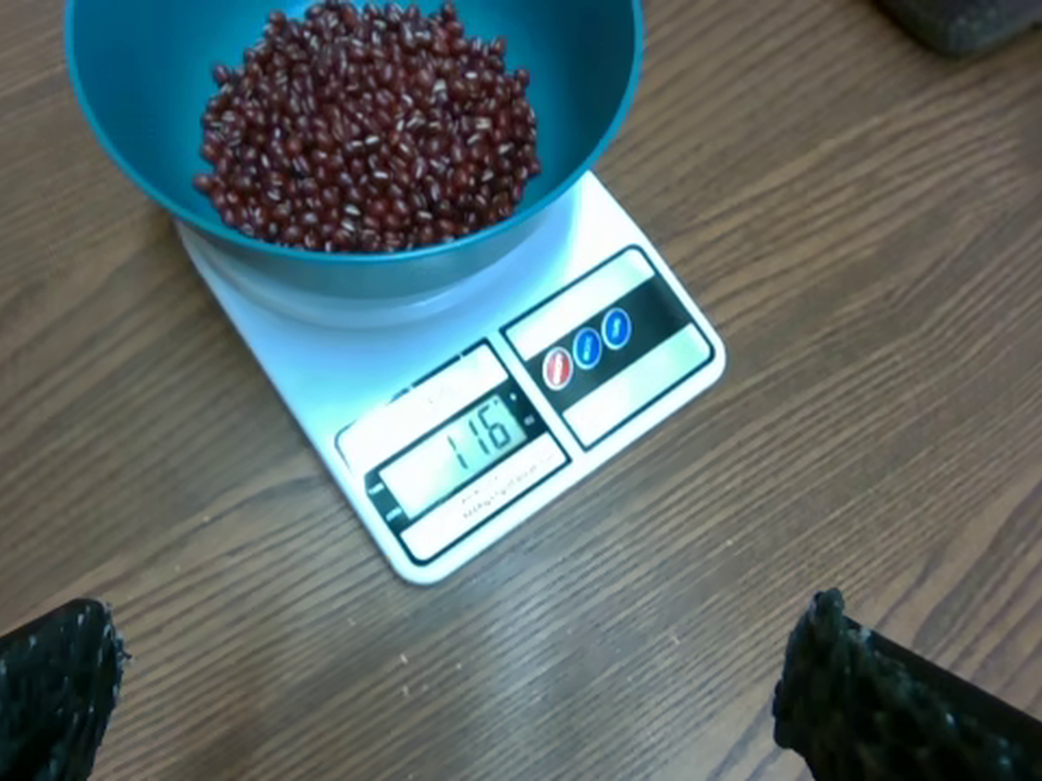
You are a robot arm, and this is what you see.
### will need to grip the display at pixel (467, 445), how wide is it
0.021 m

### How long do you think the display at pixel (467, 445) is?
0.051 m

### the depth at the bowl at pixel (144, 44)?
0.226 m

